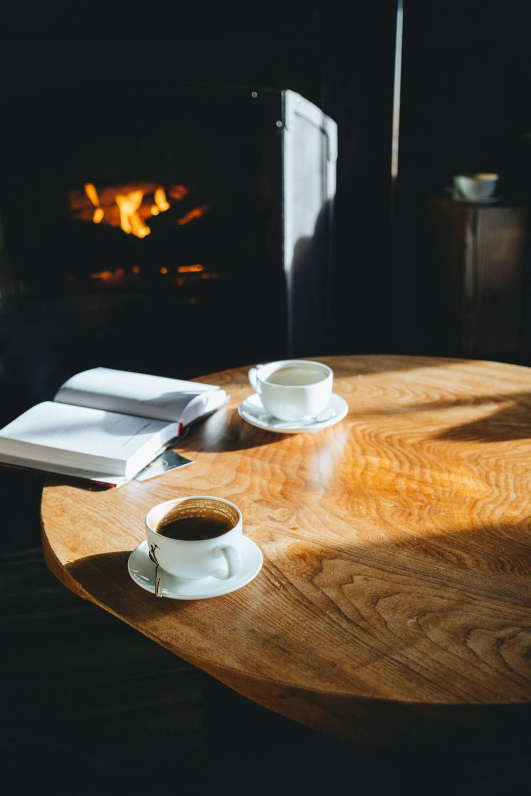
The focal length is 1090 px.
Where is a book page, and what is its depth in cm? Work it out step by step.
Position in the image: (141, 395)
Edges: (61, 387), (224, 401)
Size in pixels = √((224 − 61)² + (401 − 387)²) = 164 px
True size ≈ 23.1 cm
Depth = focal length × true size / size in pixels = 1090 × 23.1 / 164 = 153.5 cm
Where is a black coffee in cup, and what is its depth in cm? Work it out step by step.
Position in the image: (195, 523)
Edges: (156, 526), (237, 521)
Size in pixels = √((237 − 156)² + (526 − 521)²) = 81 px
True size ≈ 8.4 cm
Depth = focal length × true size / size in pixels = 1090 × 8.4 / 81 = 113.0 cm
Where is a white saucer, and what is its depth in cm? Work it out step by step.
Position in the image: (191, 586)
Edges: (132, 578), (259, 570)
Size in pixels = √((259 − 132)² + (578 − 570)²) = 127 px
True size ≈ 12.9 cm
Depth = focal length × true size / size in pixels = 1090 × 12.9 / 127 = 110.7 cm
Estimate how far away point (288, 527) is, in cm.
121.4
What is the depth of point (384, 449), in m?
1.403
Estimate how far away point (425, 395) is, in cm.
158.7
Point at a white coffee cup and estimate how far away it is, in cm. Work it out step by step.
Position in the image: (196, 537)
Edges: (145, 524), (238, 547)
Size in pixels = √((238 − 145)² + (547 − 524)²) = 96 px
True size ≈ 9.7 cm
Depth = focal length × true size / size in pixels = 1090 × 9.7 / 96 = 110.1 cm
